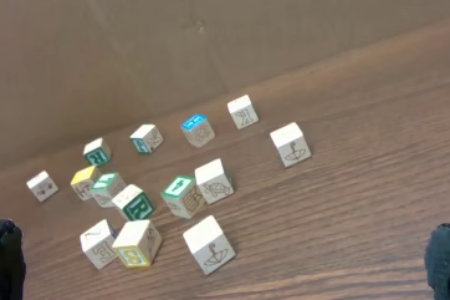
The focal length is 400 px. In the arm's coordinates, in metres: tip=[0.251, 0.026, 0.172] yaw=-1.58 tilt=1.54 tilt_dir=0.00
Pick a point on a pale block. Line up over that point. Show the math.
Pale block: pixel (211, 252)
Spot straight below the gripper: below the image
Gap right in the image ≈ -0.094 m
Gap up in the image ≈ 0.171 m
Image right, in the arm's axes = (cos(yaw), sin(yaw)) = (cos(-1.58), sin(-1.58)) = (-0.009, -1.000)
Image up, in the arm's axes = (-sin(yaw), cos(yaw)) = (1.000, -0.009)
Move = gap right · image right + gap up · image up = -0.094 · (-0.009, -1.000) + 0.171 · (1.000, -0.009) = (0.172, 0.092) m
Goal = tip + move = (0.251, 0.026) + (0.172, 0.092) = (0.423, 0.118) m
Distance to move = √(0.172² + 0.092²) = 0.195 m
Lined up already (within 0.02 m)? 0.195 ≥ 0.02, so no
